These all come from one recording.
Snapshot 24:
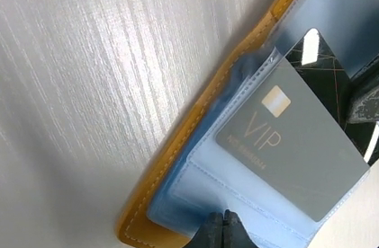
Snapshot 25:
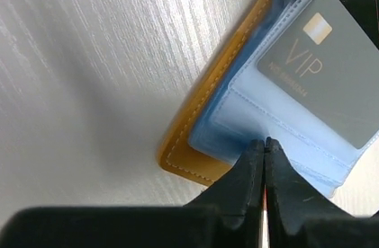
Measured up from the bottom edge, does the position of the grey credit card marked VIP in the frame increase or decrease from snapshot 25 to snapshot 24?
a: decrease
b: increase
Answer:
a
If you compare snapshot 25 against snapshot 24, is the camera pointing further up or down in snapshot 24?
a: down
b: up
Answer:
b
